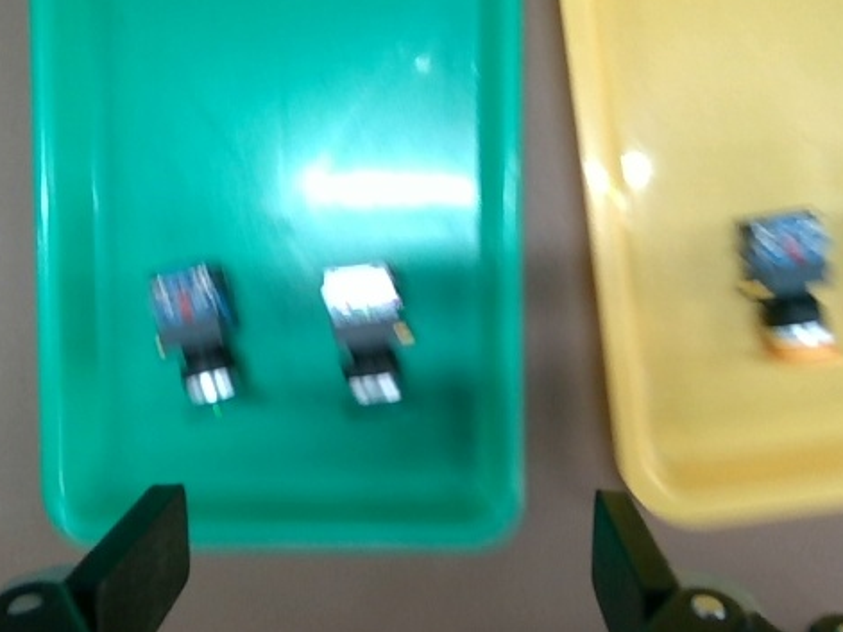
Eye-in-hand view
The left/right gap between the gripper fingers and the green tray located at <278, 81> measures 8cm left.
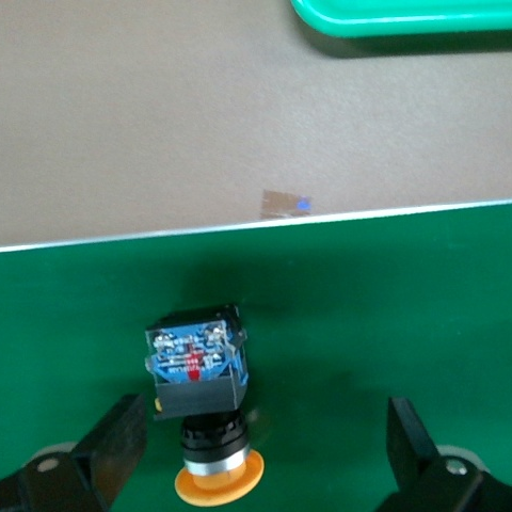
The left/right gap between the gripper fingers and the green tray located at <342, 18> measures 3cm right.
